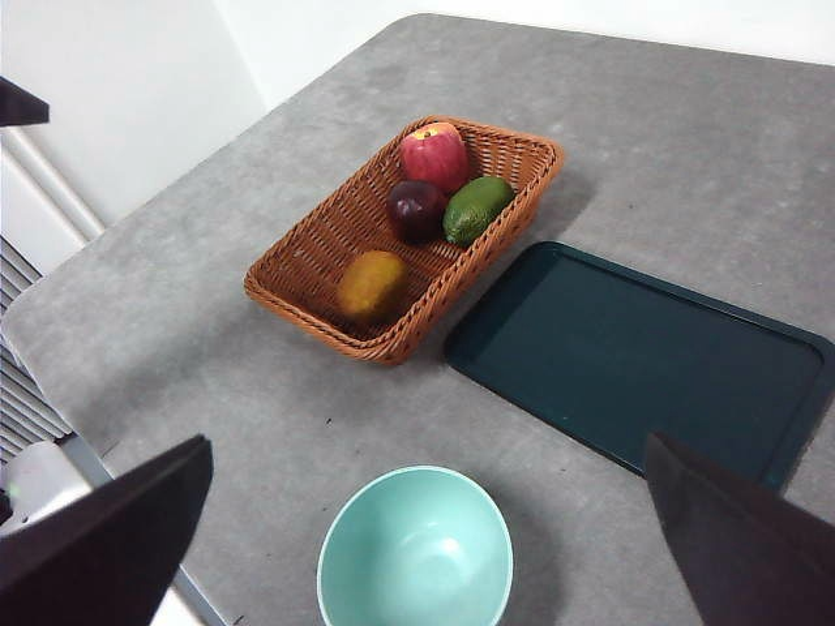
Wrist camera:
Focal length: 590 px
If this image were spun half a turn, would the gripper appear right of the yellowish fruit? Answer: No.
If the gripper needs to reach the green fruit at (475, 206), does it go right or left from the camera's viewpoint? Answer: Right.
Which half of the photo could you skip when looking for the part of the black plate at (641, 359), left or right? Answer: Left.
